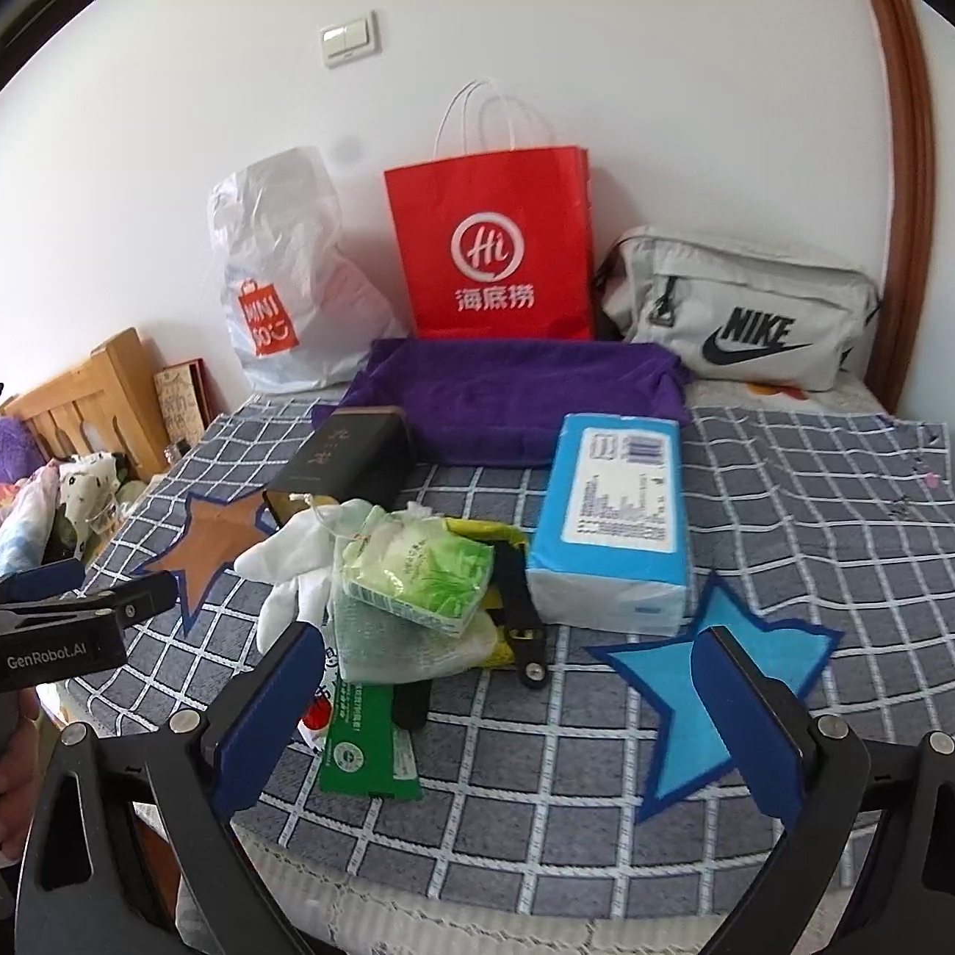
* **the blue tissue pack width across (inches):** 3.4
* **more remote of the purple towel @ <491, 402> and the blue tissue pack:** purple towel
